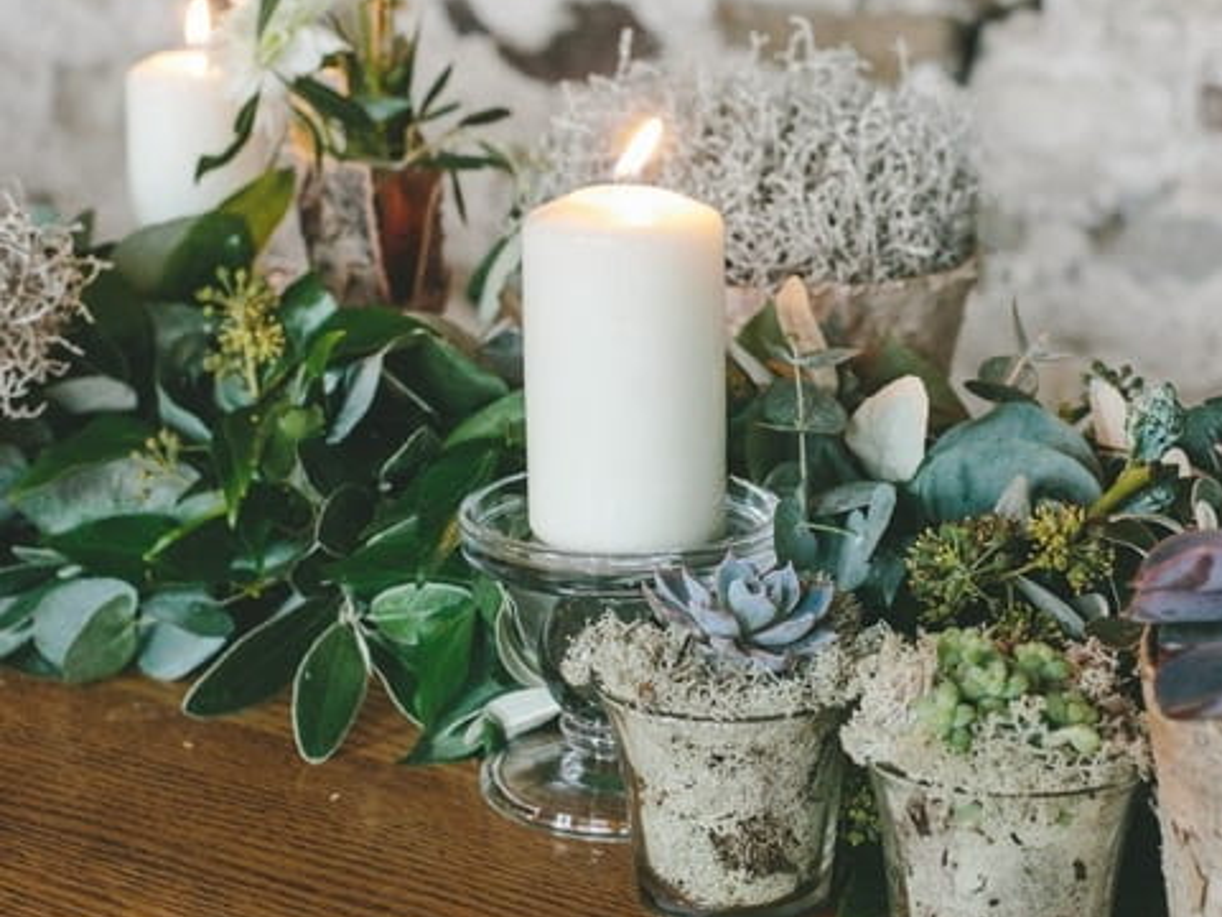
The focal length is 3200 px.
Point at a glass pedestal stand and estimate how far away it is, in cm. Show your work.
Position in the image: (551, 627)
Edges: (530, 824), (599, 556)
Span in the image = √((599 − 530)² + (824 − 556)²) = 277 px
Real span ≈ 9.7 cm
Depth = focal length × real span ÷ span in the image = 3200 × 9.7 ÷ 277 = 112.1 cm
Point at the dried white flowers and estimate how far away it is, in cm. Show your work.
Position in the image: (790, 159)
Edges: (556, 118), (973, 199)
Span in the image = √((973 − 556)² + (199 − 118)²) = 425 px
Real span ≈ 17.4 cm
Depth = focal length × real span ÷ span in the image = 3200 × 17.4 ÷ 425 = 131.0 cm
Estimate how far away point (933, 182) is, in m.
1.313
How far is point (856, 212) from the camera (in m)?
1.294
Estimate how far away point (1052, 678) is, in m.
0.976
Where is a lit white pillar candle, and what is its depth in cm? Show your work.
Position in the image: (627, 365)
Edges: (627, 548), (637, 136)
Span in the image = √((637 − 627)² + (548 − 136)²) = 412 px
Real span ≈ 13.9 cm
Depth = focal length × real span ÷ span in the image = 3200 × 13.9 ÷ 412 = 108.0 cm
